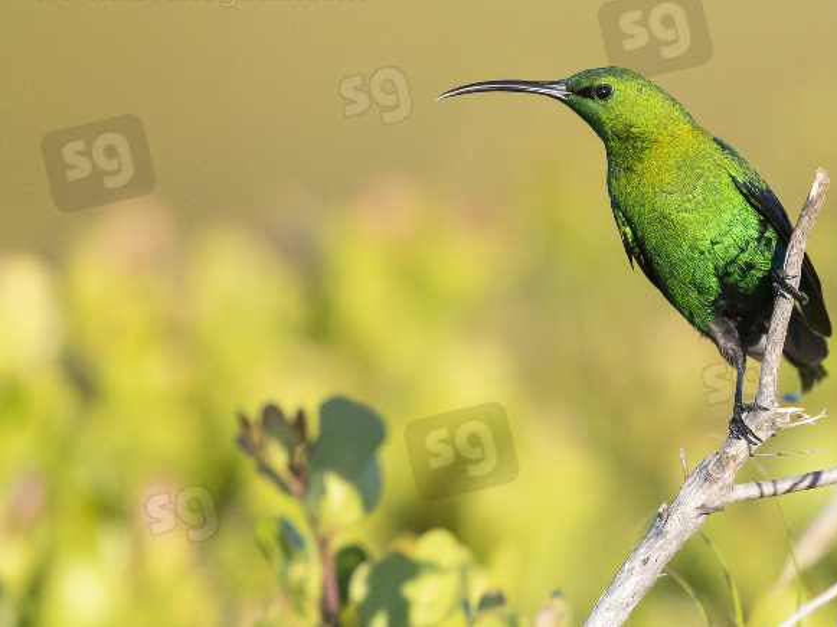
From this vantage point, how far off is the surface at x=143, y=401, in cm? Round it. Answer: 43 cm from the camera.
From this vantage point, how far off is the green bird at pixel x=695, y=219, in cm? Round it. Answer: 39 cm from the camera.
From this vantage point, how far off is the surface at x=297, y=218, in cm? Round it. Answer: 49 cm from the camera.
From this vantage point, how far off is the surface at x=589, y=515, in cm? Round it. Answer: 42 cm from the camera.
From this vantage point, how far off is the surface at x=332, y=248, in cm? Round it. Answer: 46 cm from the camera.
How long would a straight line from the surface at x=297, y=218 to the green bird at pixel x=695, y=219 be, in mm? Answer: Best guess: 157 mm.
